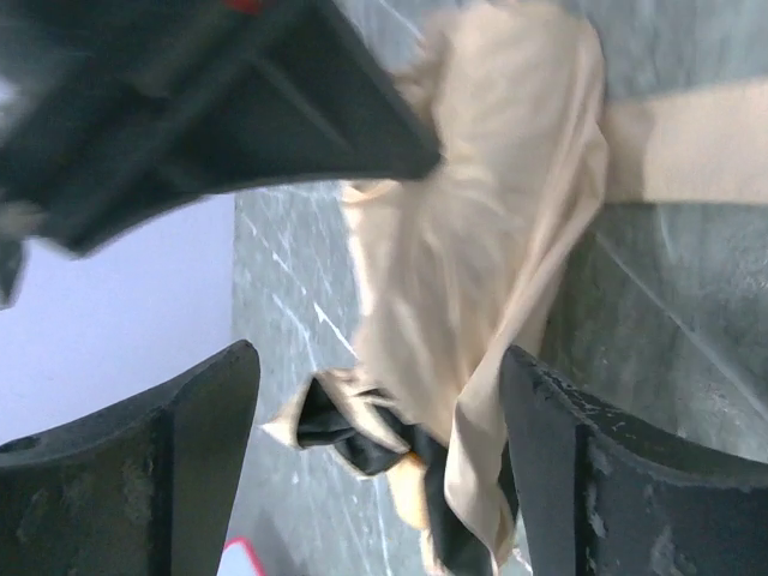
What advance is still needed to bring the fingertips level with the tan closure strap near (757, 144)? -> 2.9 cm
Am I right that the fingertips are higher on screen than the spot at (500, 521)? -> Yes
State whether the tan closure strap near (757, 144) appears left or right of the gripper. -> Right
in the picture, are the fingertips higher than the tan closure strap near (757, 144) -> No
